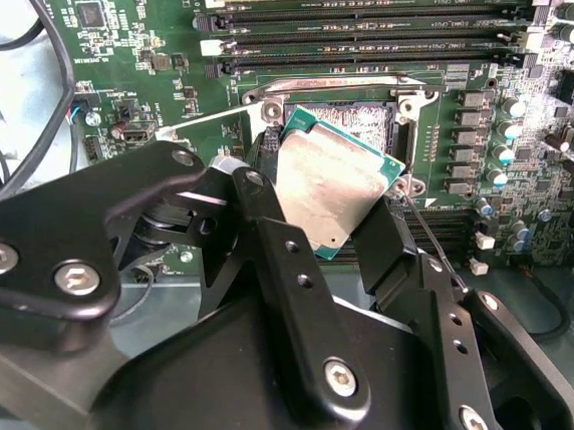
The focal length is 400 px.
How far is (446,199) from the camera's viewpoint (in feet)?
0.776

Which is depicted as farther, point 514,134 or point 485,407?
point 514,134

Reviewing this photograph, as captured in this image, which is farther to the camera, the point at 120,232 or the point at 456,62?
the point at 456,62

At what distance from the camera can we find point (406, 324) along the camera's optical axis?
0.101 meters

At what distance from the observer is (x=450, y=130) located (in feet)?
0.703

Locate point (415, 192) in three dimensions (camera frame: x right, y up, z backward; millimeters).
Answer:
(76, 13, -233)

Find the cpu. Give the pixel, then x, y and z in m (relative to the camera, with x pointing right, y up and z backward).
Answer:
(330, 189), at (0.016, 0.009, -0.149)

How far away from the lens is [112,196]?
86 mm

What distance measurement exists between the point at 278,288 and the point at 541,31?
17.7cm

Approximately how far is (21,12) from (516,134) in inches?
10.33

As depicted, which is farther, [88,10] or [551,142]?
[551,142]

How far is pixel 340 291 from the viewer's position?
0.256m

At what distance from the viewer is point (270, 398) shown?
0.065 m

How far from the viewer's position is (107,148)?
22.6 cm

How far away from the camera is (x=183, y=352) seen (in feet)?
0.215

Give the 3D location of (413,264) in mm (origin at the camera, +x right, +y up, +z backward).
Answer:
(40, -15, -124)

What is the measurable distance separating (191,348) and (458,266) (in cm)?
23.2
